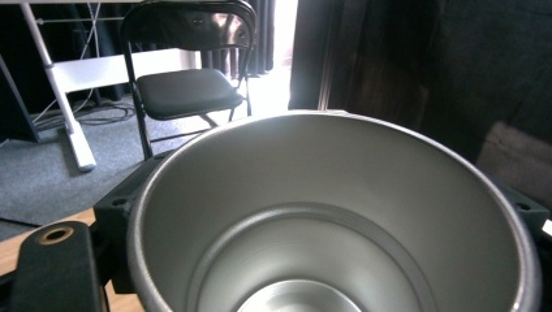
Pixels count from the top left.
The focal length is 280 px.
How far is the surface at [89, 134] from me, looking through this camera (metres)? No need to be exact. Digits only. 1.6
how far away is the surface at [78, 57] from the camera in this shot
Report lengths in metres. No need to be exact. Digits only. 1.6
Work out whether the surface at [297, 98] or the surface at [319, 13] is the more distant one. surface at [297, 98]
